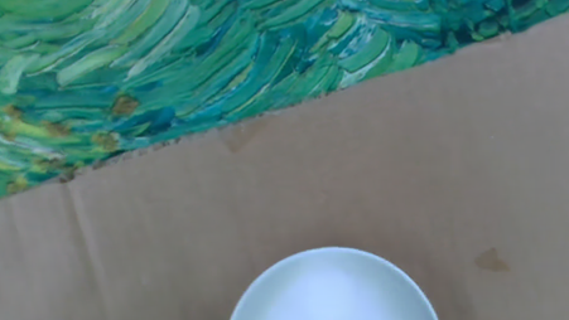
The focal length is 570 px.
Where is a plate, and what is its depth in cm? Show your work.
Pixel: (326, 300)
Edges: (229, 318), (431, 307)
Apparent size = sqrt((431 - 229)^2 + (318 - 307)^2) = 202 px
Actual size: about 9.5 cm
Distance = focal length * actual size / apparent size = 570 * 9.5 / 202 = 26.8 cm
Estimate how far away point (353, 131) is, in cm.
28.5
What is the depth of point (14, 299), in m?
0.288
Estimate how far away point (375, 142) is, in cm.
28.5
